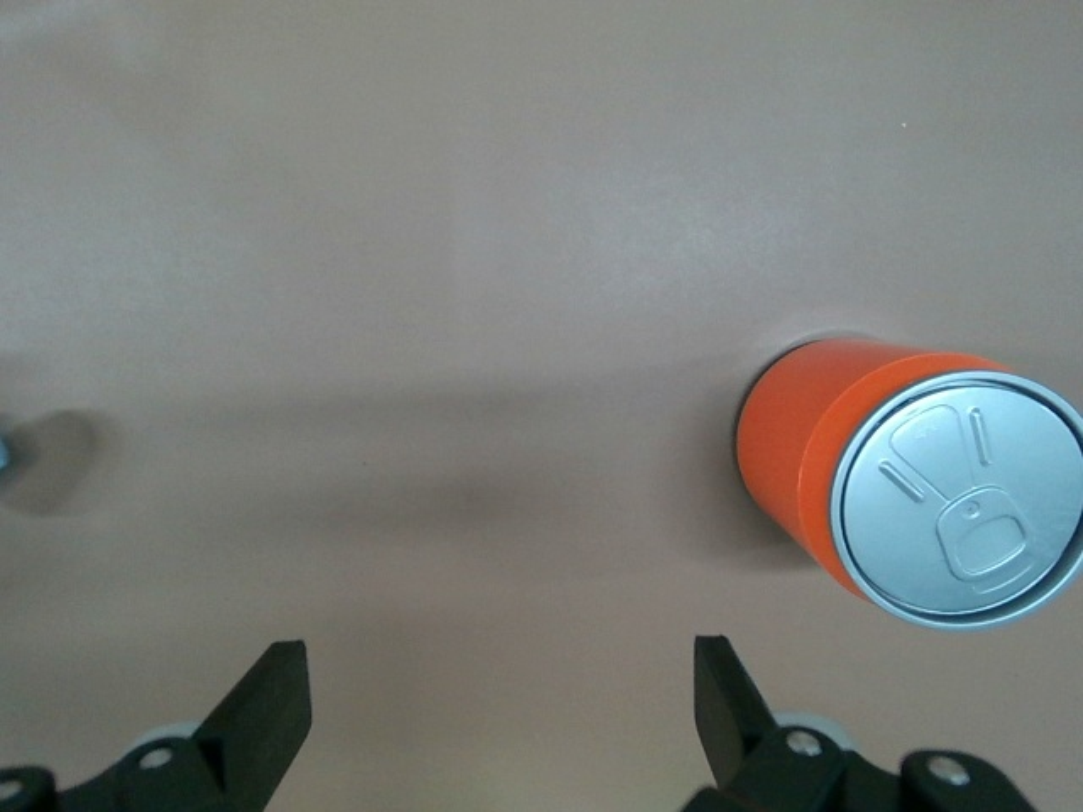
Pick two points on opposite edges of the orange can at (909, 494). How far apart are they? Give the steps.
True size ~ 17.0 cm
Endpoints: (893, 612), (930, 351)
Apparent size = sqrt((930 - 893)**2 + (612 - 351)**2) = 264 px
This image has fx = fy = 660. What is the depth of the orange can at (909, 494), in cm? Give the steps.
Depth = focal length * true size / apparent size = 660 * 17.0 / 264 = 42.5 cm
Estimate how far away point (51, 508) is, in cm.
64.7
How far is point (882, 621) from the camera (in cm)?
62.9
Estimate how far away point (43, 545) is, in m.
0.655
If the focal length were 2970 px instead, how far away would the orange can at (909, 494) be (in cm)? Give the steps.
Depth = focal length * true size / apparent size = 2970 * 17.0 / 264 = 191.2 cm
